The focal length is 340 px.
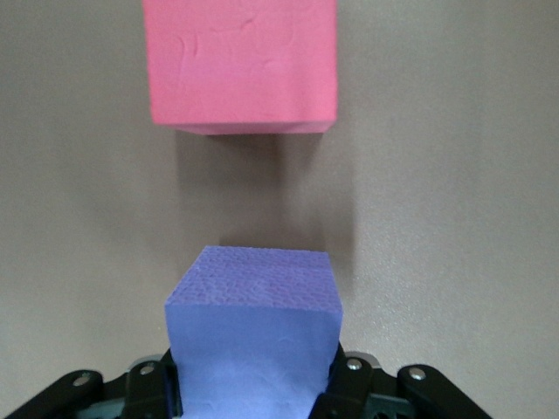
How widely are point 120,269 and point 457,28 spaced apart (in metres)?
0.203

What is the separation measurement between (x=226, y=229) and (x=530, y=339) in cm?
16.6

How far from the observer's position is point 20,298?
19.0 centimetres

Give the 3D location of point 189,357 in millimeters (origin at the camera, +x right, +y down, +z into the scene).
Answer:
(-31, 50, 114)

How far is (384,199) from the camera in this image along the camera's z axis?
0.539 ft

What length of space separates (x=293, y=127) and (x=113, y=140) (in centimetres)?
10.0

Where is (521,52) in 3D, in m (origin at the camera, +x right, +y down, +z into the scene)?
(0.106, -0.070, 0.148)

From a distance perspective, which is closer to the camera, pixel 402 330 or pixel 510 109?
pixel 510 109

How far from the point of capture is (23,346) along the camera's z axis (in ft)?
0.637

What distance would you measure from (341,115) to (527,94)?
0.275ft

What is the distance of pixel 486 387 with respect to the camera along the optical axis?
0.179m

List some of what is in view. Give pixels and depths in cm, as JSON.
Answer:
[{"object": "red block", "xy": [240, 60], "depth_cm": 10.1}, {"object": "purple block", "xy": [252, 323], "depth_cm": 10.9}]

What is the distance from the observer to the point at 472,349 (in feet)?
0.576

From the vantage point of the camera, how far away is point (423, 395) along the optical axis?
0.315 ft

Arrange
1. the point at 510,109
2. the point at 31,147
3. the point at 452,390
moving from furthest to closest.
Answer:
the point at 31,147 > the point at 510,109 > the point at 452,390

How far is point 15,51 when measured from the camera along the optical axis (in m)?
0.167

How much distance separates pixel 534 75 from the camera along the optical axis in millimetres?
150
